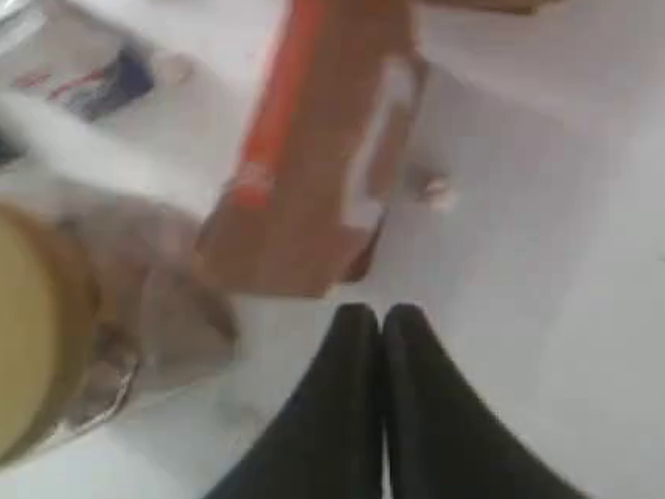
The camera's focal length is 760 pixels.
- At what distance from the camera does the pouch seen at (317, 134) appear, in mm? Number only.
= 230
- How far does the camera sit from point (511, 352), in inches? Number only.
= 14.7
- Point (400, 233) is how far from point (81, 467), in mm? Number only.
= 193
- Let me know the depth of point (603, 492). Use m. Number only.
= 0.363
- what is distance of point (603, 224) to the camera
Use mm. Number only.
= 371
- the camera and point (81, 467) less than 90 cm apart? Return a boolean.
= true
